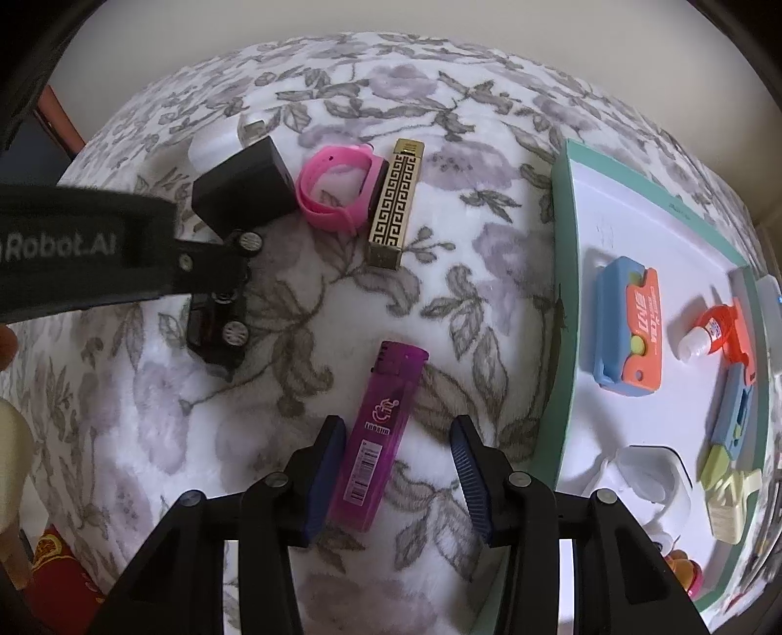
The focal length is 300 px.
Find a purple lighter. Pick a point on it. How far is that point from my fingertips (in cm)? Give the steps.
Where the fingertips would meet: at (399, 426), depth ≈ 12.9 cm
Purple lighter: at (386, 404), depth ≈ 11.6 cm
Ahead = object depth - fingertip depth = 11.6 - 12.9 = -1.3 cm
Right of the fingertips ≈ -0.5 cm
Down from the fingertips ≈ -1.3 cm
Total distance = √(ahead² + right² + down²) = √((-1.3)² + (-0.5)² + (-1.3)²) = 1.9 cm
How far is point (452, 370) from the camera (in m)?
0.130
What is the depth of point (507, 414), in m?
0.124
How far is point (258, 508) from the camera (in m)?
0.060
